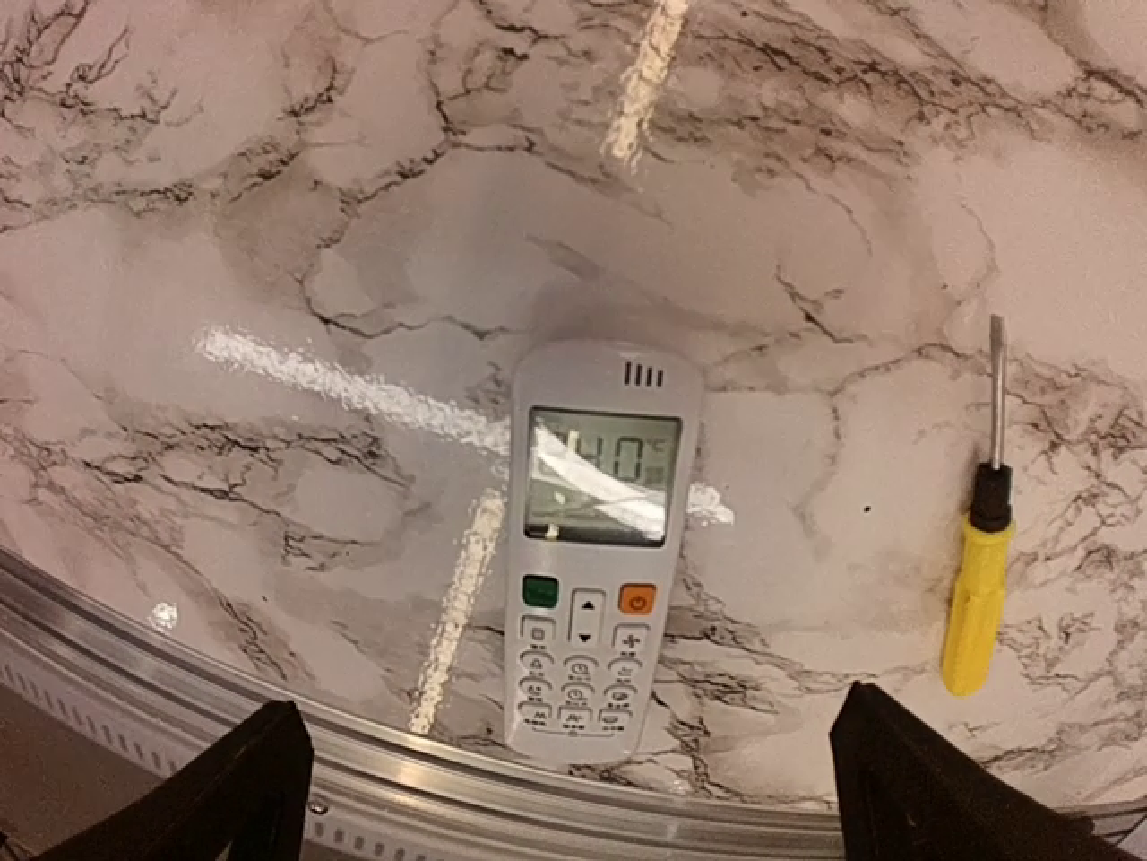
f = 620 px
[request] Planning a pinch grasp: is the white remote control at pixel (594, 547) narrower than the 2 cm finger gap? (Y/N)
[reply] N.
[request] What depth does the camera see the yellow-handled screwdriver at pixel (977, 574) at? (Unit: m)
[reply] 0.166 m.
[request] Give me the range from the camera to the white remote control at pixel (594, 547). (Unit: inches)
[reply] 6.2 in.
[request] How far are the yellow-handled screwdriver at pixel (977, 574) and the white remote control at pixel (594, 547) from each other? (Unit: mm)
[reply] 128 mm.
